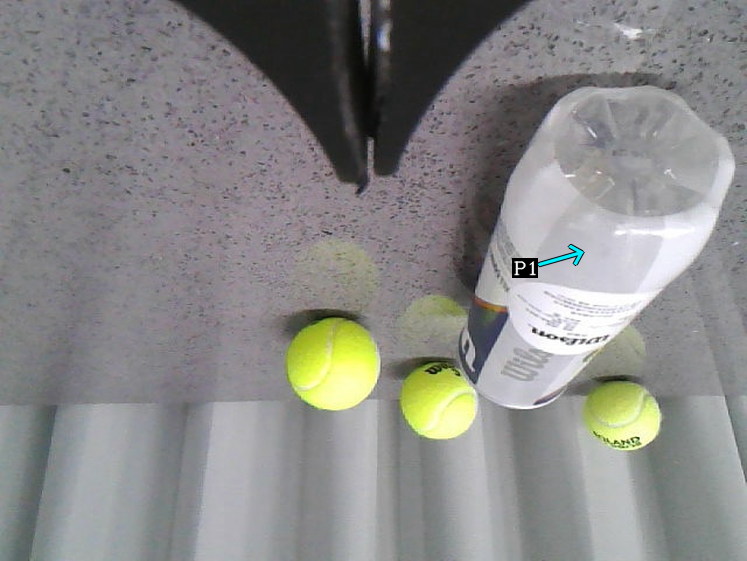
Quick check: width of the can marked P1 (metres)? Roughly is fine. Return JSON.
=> {"value_m": 0.07}
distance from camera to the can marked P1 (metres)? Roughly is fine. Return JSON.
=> {"value_m": 0.21}
